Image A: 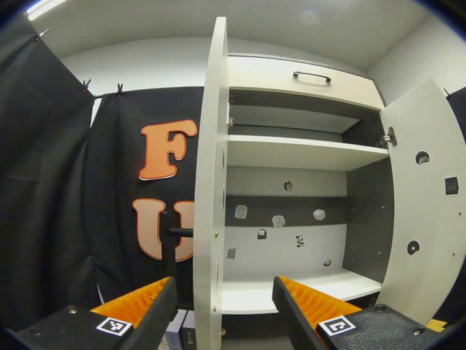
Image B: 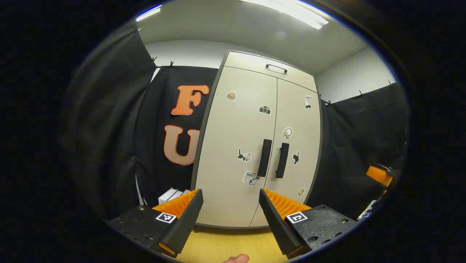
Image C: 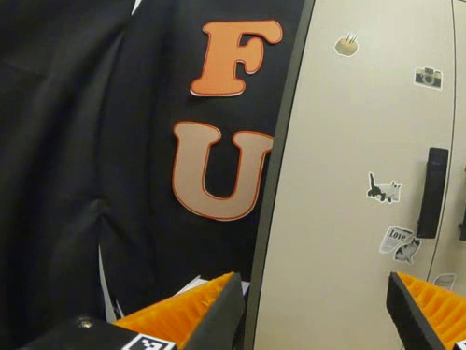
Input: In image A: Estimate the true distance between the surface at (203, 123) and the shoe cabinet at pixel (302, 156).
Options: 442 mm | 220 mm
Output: 442 mm
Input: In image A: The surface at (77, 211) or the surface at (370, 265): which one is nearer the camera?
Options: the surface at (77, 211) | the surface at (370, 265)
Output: the surface at (370, 265)
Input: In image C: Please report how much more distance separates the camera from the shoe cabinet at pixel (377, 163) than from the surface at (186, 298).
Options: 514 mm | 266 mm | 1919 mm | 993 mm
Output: 266 mm
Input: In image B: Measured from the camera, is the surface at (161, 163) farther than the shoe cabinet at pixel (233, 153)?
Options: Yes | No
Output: Yes
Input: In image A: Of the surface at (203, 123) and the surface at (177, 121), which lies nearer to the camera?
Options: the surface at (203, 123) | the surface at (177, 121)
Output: the surface at (203, 123)
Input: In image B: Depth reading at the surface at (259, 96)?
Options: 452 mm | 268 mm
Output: 452 mm
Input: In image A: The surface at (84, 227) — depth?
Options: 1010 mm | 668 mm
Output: 668 mm
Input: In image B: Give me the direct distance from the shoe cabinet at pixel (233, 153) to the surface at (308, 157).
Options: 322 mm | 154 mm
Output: 322 mm
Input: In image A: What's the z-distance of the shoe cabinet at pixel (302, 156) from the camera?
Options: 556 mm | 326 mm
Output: 556 mm
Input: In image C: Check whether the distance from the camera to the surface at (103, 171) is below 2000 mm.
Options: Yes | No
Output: Yes
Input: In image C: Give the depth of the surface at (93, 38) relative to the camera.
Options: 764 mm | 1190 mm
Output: 764 mm
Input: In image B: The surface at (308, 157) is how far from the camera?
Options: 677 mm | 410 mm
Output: 410 mm
